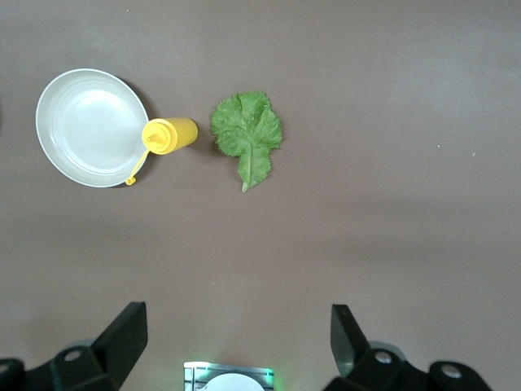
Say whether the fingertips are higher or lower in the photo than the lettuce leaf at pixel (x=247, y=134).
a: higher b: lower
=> b
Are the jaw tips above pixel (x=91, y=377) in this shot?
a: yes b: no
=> a
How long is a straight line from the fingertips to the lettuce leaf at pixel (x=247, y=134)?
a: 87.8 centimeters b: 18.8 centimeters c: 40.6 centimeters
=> c
